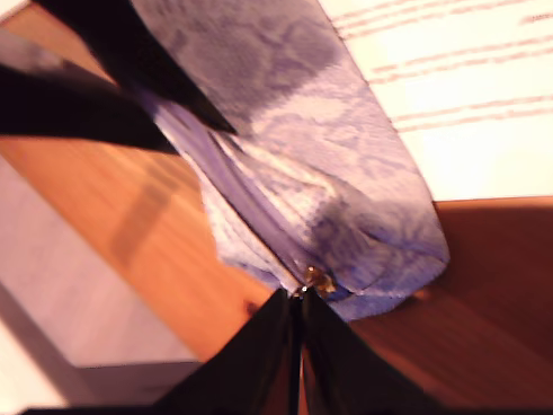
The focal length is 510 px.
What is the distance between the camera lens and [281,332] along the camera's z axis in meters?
0.11

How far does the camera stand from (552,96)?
0.17 m

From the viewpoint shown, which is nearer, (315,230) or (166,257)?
(315,230)

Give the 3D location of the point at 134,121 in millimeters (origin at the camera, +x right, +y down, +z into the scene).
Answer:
(-36, -22, 131)

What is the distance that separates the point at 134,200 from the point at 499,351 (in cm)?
18.3

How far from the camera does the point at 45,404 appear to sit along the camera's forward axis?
0.26 m

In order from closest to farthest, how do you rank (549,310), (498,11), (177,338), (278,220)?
1. (278,220)
2. (549,310)
3. (498,11)
4. (177,338)

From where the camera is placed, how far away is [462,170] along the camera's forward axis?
7.00 inches

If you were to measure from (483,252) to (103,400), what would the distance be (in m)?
0.20

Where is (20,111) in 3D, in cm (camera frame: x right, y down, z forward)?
(-5.8, -2.2, 11.6)

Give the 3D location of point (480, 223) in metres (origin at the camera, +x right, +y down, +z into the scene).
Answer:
(0.070, 0.006, 0.173)

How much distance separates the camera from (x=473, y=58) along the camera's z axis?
0.18 meters

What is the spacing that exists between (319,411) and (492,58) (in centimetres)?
13.8

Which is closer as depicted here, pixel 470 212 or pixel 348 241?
pixel 348 241

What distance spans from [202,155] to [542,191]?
111 millimetres

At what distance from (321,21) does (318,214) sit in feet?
0.35

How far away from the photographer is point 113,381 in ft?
0.84

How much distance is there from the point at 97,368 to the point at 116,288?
41 millimetres

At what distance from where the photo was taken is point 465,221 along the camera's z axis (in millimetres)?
176

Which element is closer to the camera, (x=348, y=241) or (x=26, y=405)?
(x=348, y=241)

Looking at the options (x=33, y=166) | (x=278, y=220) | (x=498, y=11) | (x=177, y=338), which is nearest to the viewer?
(x=278, y=220)

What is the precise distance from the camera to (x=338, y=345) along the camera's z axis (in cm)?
9.9

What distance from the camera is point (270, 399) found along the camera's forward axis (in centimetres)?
9.8
